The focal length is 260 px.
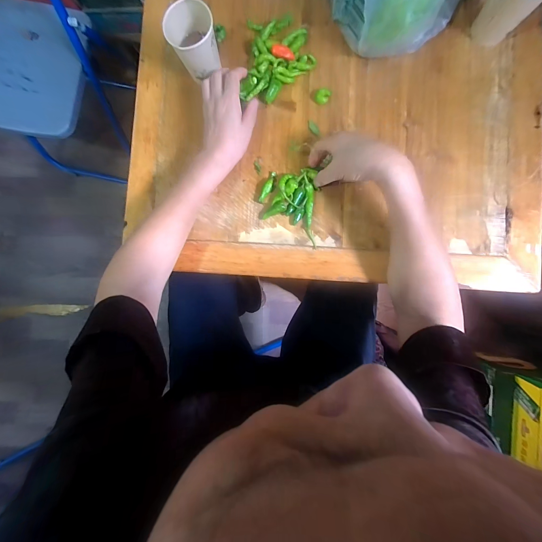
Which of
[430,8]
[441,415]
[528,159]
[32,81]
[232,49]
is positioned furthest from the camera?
[32,81]

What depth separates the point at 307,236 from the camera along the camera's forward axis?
0.428 metres

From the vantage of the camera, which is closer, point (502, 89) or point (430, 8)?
point (430, 8)

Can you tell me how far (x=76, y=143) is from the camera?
117.7 cm

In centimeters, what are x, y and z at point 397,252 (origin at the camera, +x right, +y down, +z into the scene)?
(17.5, -2.6, 36.1)

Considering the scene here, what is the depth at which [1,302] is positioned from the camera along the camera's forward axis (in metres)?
1.145

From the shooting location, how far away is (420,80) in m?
0.424

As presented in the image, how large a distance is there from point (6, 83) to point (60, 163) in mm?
446

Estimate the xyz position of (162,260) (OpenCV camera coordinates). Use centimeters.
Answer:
(-14.7, -1.6, 35.6)

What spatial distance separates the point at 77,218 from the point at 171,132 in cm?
105.6

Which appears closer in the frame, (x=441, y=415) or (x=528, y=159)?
(x=441, y=415)

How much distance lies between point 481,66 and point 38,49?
1.155 metres

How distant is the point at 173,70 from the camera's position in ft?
1.502

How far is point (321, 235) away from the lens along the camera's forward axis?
428mm

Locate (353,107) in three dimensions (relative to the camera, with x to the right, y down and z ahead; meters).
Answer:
(0.137, -0.273, 0.432)

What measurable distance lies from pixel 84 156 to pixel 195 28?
3.694 feet

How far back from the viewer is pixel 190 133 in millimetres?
451

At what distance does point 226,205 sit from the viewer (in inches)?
17.37

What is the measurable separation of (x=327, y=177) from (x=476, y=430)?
0.347 meters

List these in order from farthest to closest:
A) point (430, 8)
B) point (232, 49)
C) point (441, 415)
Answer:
point (232, 49), point (430, 8), point (441, 415)

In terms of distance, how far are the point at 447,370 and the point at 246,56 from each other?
1.854 feet

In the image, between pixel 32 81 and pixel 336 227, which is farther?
pixel 32 81

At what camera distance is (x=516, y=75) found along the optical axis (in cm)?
41.1
